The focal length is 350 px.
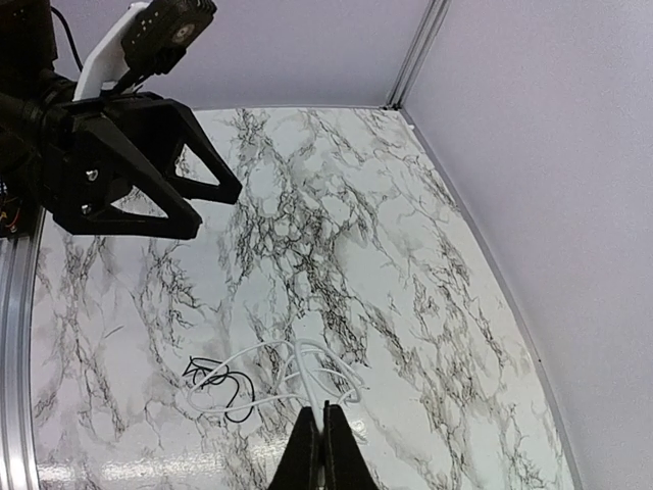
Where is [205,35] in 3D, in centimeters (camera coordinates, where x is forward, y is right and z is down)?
(54.7, -20.7, -37.9)

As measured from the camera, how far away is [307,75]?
69.3cm

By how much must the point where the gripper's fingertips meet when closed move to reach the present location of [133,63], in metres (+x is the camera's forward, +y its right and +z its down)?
(0.068, -0.105, -0.152)

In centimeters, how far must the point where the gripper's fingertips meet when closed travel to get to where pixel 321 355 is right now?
33.4

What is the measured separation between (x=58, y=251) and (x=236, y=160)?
315 millimetres

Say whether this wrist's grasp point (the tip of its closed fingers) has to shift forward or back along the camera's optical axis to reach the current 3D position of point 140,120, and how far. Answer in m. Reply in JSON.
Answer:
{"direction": "forward", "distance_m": 0.098}

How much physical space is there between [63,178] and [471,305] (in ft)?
1.747

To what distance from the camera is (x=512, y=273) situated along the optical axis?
542 mm

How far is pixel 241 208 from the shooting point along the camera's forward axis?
0.509m

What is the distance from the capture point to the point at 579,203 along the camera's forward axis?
40.7cm

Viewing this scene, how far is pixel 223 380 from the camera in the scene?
1.209ft

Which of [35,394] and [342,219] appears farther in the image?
[342,219]

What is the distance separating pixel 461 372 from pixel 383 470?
176 mm

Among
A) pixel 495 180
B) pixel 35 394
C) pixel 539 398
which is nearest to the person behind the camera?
pixel 35 394

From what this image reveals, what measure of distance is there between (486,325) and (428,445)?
21.0cm

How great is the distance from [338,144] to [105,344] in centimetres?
50.7

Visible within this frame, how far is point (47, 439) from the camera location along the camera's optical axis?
0.273 m

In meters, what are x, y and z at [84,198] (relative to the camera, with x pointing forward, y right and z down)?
(0.162, -0.128, -0.024)

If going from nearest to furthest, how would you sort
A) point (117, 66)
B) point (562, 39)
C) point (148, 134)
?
point (117, 66)
point (148, 134)
point (562, 39)

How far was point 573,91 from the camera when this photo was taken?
14.92 inches

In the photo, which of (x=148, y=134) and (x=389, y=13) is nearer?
(x=148, y=134)

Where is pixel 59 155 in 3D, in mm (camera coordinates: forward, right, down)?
(150, -139, -46)

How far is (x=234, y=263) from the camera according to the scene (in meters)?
0.458

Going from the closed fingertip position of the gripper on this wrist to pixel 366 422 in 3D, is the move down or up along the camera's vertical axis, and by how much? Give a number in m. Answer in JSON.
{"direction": "down", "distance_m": 0.162}

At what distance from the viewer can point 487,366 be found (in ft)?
1.486

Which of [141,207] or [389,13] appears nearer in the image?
[141,207]

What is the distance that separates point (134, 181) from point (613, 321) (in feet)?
1.831
